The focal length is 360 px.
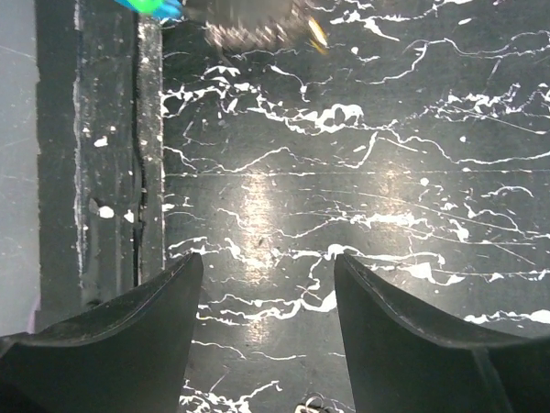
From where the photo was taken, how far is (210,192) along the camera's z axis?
365mm

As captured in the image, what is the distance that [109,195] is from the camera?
0.390 m

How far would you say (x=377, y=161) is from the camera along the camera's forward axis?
0.333 metres

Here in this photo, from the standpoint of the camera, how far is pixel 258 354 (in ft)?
1.167

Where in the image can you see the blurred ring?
(252, 30)

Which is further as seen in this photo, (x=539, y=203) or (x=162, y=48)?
(x=162, y=48)

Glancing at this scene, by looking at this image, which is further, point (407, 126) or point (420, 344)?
point (407, 126)

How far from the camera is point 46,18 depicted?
40.1 cm

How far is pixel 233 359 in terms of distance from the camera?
0.361 m

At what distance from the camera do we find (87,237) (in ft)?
1.293

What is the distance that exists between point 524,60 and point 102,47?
41.3cm

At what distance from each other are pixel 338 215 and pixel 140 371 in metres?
0.277

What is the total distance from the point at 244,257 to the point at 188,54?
0.214 m

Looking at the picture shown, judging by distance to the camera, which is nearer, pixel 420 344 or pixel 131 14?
pixel 420 344

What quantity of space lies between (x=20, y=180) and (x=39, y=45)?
0.506ft

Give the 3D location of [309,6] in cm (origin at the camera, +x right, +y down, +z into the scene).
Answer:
(3.3, -18.9, 34.4)

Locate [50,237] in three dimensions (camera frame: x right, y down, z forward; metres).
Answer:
(-0.255, 0.035, 0.402)

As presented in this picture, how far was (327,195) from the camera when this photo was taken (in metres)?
0.342
